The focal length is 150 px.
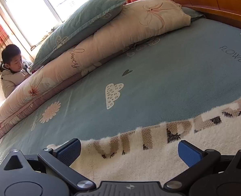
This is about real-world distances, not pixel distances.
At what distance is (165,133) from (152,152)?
1.69 inches

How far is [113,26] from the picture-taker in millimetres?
657

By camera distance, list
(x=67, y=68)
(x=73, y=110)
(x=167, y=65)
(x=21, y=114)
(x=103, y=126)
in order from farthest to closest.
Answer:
(x=21, y=114) → (x=67, y=68) → (x=73, y=110) → (x=167, y=65) → (x=103, y=126)

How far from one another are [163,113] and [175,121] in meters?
0.044

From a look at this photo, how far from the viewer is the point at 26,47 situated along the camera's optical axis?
213.3 centimetres

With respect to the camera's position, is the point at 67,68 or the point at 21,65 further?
the point at 21,65

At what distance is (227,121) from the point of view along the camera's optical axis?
20.5 cm

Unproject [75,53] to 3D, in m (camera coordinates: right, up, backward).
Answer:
(-0.218, 0.218, -0.692)

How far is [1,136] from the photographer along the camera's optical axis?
0.992 meters

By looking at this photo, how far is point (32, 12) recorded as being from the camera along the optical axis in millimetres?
1905

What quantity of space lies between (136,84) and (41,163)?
39.5 cm

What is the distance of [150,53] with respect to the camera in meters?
0.559

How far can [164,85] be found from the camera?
0.380 m

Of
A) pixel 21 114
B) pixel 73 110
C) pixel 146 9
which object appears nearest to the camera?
pixel 73 110

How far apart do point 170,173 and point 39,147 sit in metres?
0.495

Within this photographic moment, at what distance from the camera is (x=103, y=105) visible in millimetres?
464

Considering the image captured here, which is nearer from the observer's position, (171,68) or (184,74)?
(184,74)

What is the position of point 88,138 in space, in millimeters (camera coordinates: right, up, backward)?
(-87, -106, -387)

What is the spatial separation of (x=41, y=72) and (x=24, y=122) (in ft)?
1.200

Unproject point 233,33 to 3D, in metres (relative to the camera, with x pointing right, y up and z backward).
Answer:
(0.378, 0.229, -0.375)

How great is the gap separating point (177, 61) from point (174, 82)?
10.3 cm

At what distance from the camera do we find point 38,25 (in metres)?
2.046

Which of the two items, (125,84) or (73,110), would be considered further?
(73,110)
